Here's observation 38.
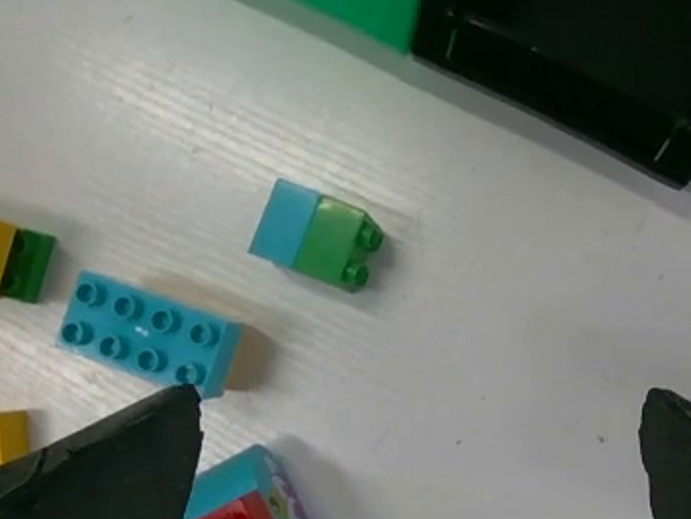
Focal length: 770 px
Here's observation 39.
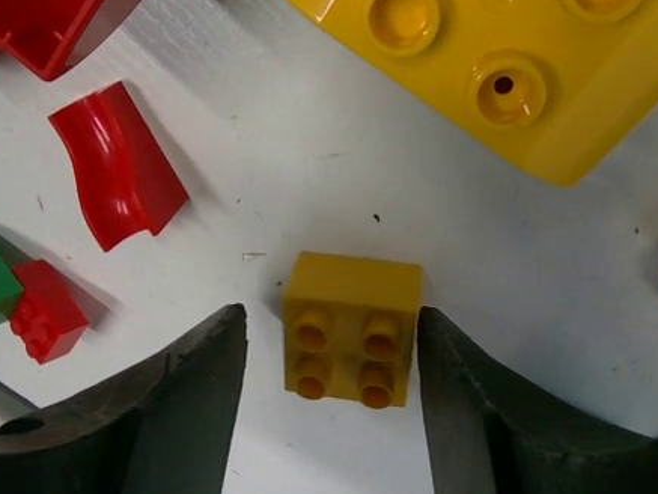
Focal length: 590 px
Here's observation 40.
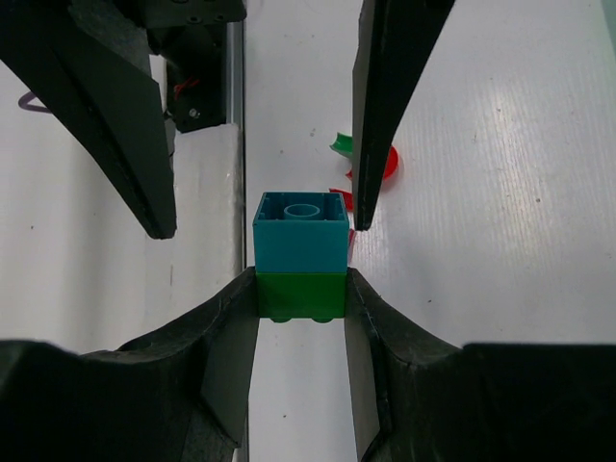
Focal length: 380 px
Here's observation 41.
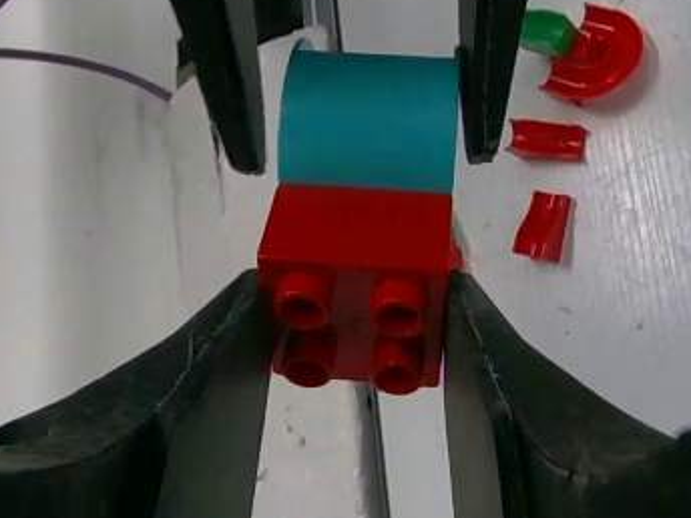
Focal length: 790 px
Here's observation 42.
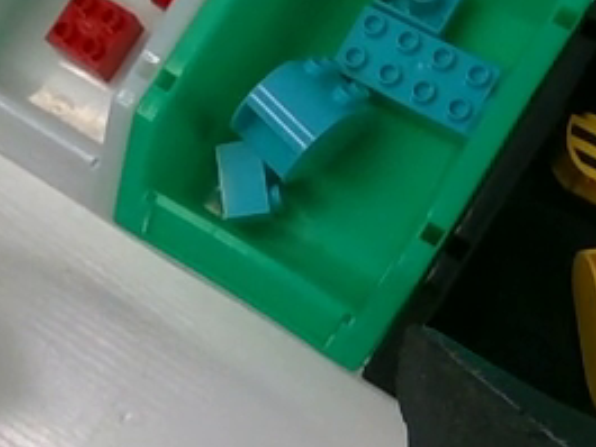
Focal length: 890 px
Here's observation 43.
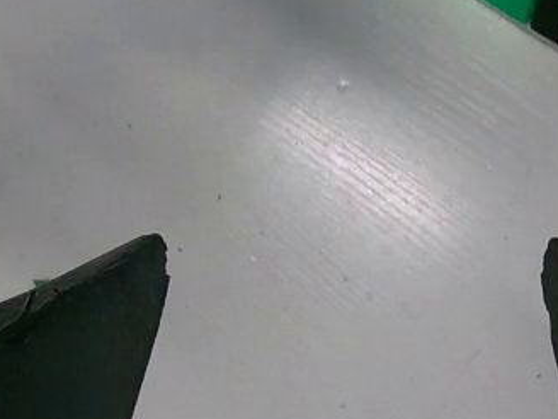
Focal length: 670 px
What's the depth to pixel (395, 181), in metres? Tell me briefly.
Close to 0.329 m.

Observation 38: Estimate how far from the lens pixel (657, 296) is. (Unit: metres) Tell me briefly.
Roughly 0.304 m.

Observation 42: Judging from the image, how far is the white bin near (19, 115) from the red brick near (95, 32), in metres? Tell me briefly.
Somewhere around 0.057 m.

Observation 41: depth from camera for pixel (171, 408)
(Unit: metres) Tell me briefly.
Looks like 0.086 m.

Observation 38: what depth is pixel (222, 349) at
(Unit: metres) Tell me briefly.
Looks like 0.301 m.

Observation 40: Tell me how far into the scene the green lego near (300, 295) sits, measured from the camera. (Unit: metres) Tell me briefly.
The depth is 0.134 m.

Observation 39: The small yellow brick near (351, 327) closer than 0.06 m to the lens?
no

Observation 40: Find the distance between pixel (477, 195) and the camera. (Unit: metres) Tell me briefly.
It's 0.328 m away.

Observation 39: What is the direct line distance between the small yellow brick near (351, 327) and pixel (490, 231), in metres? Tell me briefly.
About 0.040 m, straight-line.

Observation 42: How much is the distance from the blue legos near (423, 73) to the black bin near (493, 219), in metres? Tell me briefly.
It comes to 0.093 m.

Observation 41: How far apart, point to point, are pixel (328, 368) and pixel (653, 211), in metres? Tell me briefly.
My estimate is 0.245 m.

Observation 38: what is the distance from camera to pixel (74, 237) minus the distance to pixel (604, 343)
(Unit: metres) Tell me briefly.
Depth difference is 0.052 m.

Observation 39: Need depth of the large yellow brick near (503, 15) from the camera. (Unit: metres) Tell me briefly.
It's roughly 0.069 m from the lens.

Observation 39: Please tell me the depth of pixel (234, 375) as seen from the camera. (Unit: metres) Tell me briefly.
0.136 m, roughly.

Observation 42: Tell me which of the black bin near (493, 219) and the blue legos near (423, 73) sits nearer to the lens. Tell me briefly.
The black bin is closer.

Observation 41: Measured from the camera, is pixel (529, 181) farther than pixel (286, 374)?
yes

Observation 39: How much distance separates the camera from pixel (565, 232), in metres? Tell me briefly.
Pixel (565, 232) sits about 0.135 m away.

